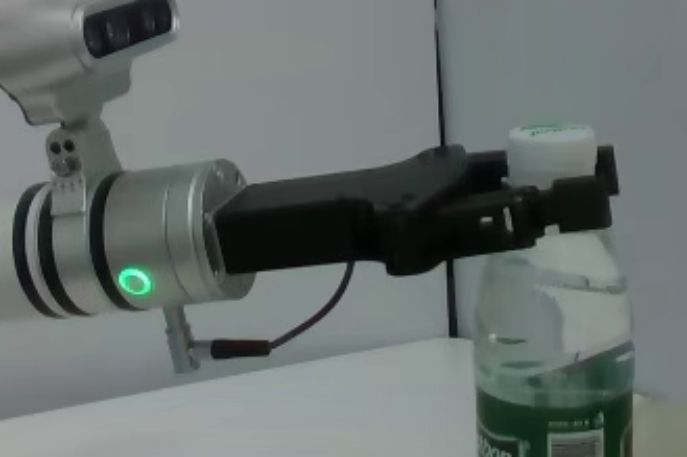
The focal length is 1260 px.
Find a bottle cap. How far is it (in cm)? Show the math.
Location: (546, 153)
Endpoints: (508, 156), (596, 156)
Size in pixels = 596 − 508 = 88 px
Physical size ≈ 3.3 cm
Distance from the camera = focal length × physical size / size in pixels = 1260 × 3.3 / 88 = 47.2 cm
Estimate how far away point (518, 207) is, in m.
0.463
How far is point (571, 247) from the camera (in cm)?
47.4
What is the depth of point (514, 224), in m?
0.465
